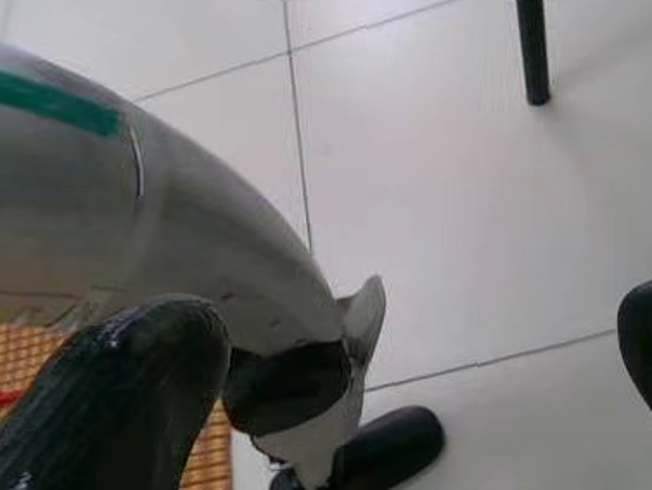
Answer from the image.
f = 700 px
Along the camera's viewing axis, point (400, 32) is 98.6 centimeters out.
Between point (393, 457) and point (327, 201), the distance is 33.8 centimeters.
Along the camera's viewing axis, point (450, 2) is 99.6 centimeters out.
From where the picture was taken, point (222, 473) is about 74.1 centimeters away.
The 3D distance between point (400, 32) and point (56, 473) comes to 98.7 centimeters.
